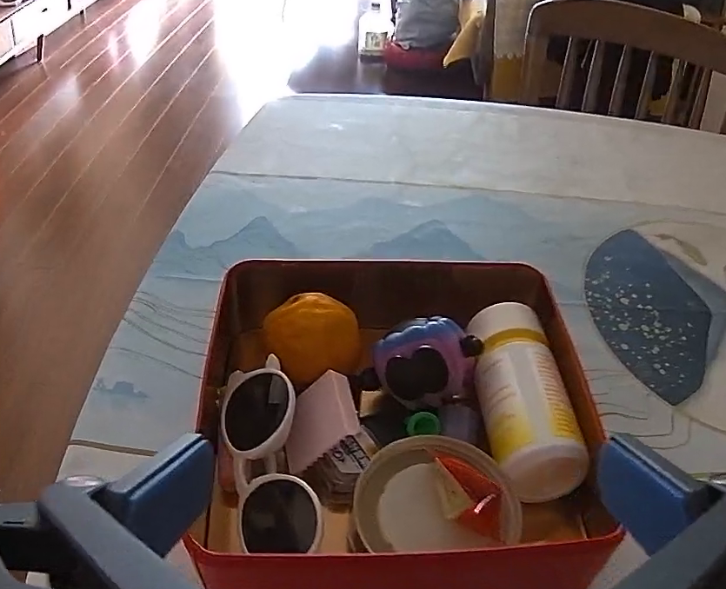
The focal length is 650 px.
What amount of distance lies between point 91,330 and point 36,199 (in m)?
0.694

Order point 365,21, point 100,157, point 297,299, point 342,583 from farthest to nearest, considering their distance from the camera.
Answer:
point 365,21
point 100,157
point 297,299
point 342,583

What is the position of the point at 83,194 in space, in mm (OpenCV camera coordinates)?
(-889, -313, 1918)

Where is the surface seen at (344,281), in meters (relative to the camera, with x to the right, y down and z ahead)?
(-0.011, -0.007, 0.375)

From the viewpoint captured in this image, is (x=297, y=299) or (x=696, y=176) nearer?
(x=297, y=299)

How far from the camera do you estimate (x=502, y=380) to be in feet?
1.056

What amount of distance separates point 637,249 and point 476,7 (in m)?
1.923

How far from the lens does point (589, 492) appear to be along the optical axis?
0.293 m

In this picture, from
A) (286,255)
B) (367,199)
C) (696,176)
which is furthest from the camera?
(696,176)

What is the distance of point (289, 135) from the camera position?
618 millimetres

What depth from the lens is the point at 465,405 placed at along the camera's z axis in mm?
346

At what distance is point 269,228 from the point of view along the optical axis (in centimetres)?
49.8

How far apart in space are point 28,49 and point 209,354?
3156 mm

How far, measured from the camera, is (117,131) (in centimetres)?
225.4

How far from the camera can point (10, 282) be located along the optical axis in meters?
1.582

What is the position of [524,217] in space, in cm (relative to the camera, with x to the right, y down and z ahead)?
(13.3, -6.3, 52.4)

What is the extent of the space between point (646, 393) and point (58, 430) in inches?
47.52

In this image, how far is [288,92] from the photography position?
2.610 m

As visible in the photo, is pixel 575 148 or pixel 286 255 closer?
pixel 286 255

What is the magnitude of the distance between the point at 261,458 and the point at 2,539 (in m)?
0.230

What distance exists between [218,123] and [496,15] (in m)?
1.065

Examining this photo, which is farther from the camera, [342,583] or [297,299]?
[297,299]

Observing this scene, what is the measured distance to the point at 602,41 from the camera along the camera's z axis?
106.7 centimetres
